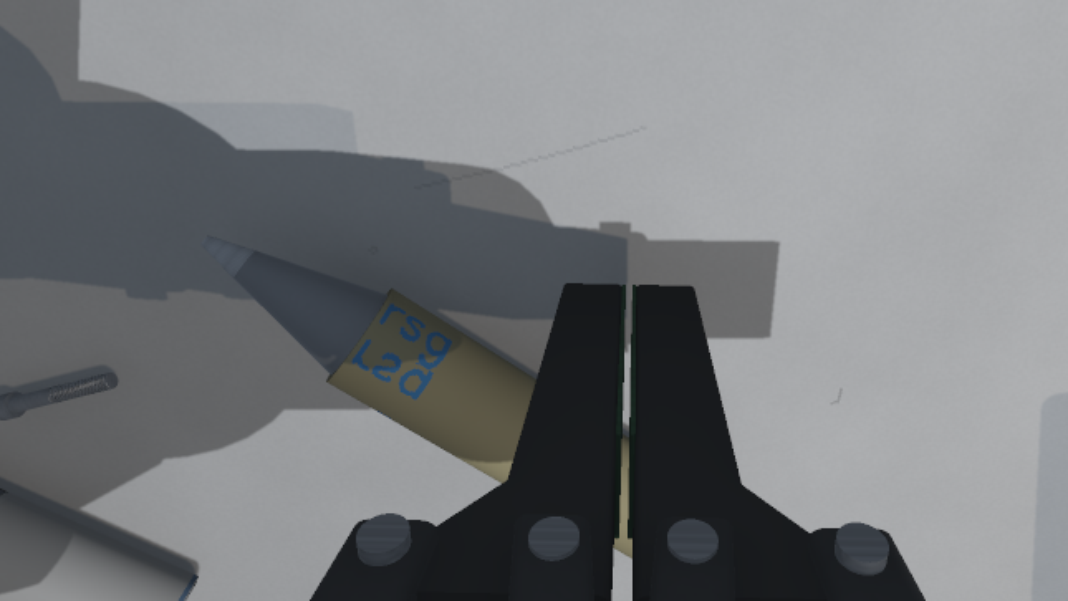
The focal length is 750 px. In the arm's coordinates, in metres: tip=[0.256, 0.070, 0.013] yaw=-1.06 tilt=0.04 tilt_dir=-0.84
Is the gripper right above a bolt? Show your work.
Bolt: pixel (48, 396)
Going straight down, the gripper lands at: (626, 290)
Offset right in the picture ≈ -0.100 m
Offset up in the picture ≈ -0.019 m
Picture right, in the arm's axes = (cos(yaw), sin(yaw)) = (cos(-1.06), sin(-1.06)) = (0.489, -0.872)
Picture up, in the arm's axes = (-sin(yaw), cos(yaw)) = (0.872, 0.489)
Move = offset right × picture right + offset up × picture up = -0.100 × (0.489, -0.872) + (-0.019) × (0.872, 0.489) = (-0.065, 0.078) m
New position = tip + move = (0.256, 0.070) + (-0.065, 0.078) = (0.191, 0.148) m
Length of the move = √((-0.065)² + 0.078²) = 0.102 m
Lined up (within 0.02 m)? 0.102 ≥ 0.02, so no
